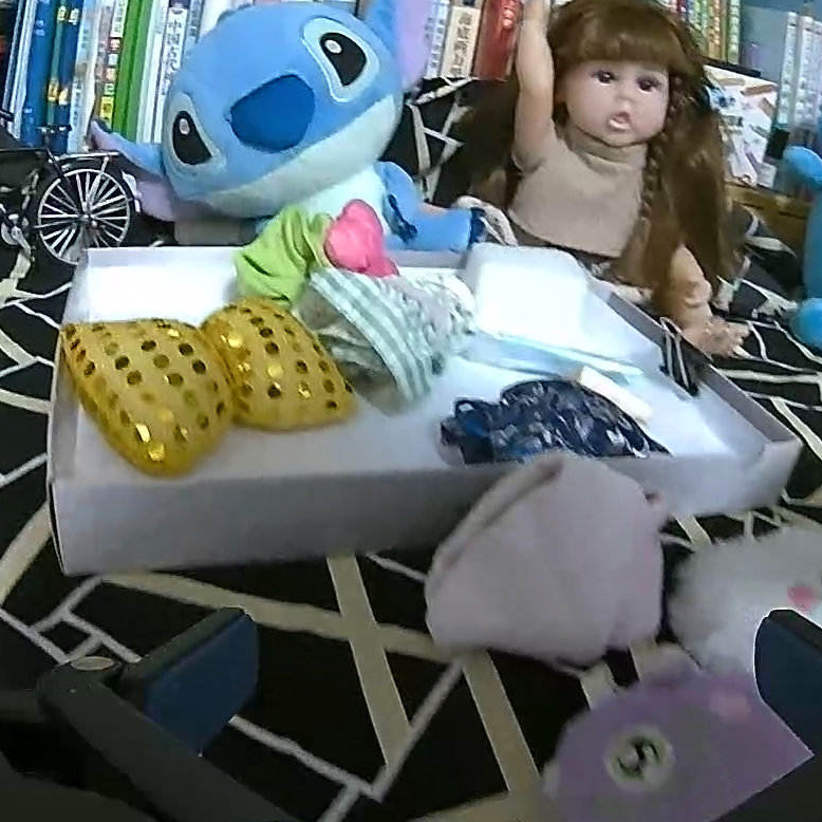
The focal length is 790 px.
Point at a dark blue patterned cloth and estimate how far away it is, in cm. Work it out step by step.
Position in the image: (537, 414)
Endpoints: (440, 425), (628, 416)
Span in the image = √((628 - 440)² + (425 - 416)²) = 188 px
Real span ≈ 7.8 cm
Depth = focal length × real span / span in the image = 790 × 7.8 / 188 = 32.8 cm
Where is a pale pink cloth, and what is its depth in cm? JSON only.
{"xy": [555, 567], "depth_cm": 21.8}
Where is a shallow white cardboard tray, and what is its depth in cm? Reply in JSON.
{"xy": [372, 481], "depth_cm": 25.2}
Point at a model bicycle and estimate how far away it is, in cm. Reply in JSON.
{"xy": [50, 205], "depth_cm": 42.1}
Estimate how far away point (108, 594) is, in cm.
21.9
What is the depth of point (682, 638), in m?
0.24
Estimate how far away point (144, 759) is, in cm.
6.8
